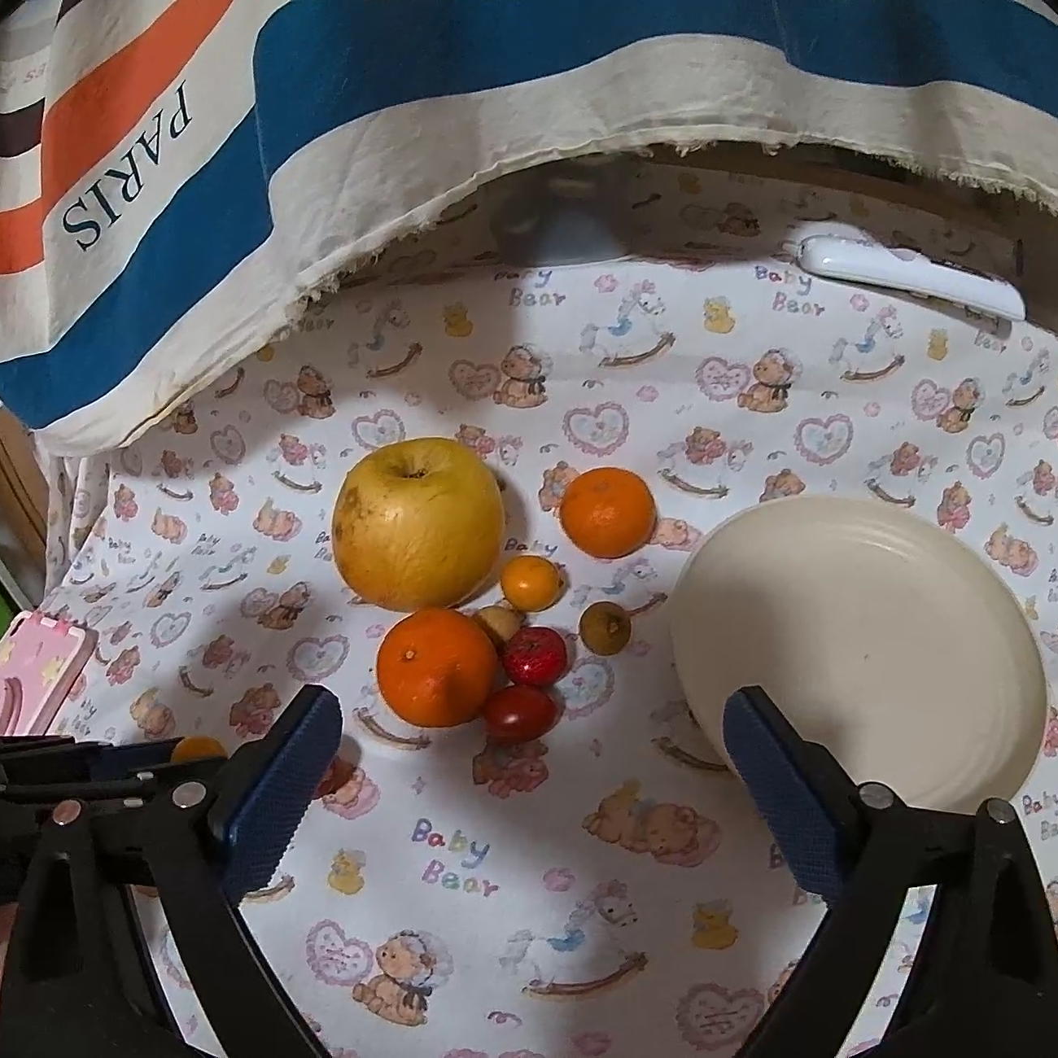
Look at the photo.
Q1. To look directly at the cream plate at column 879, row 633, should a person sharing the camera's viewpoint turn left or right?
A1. right

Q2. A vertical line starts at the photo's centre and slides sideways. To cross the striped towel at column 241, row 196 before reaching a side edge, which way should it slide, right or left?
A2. left

